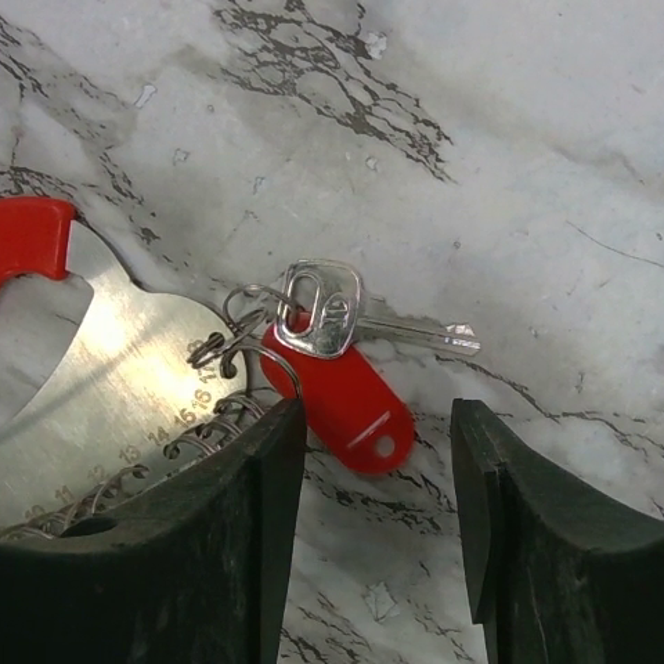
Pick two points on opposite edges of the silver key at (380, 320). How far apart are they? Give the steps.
Actual size ≈ 4.5 cm
Edges: (310, 306), (478, 340)
Size in the image = √((478 − 310)² + (340 − 306)²) = 171 px
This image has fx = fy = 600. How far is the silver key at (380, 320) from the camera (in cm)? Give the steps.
Distance from the camera = focal length × actual size / size in the image = 600 × 4.5 / 171 = 15.8 cm
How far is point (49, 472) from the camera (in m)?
0.160
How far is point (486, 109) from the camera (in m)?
0.152
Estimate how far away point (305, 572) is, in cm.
16.5
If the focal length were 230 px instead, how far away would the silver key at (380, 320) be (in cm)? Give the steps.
Distance from the camera = focal length × actual size / size in the image = 230 × 4.5 / 171 = 6.1 cm
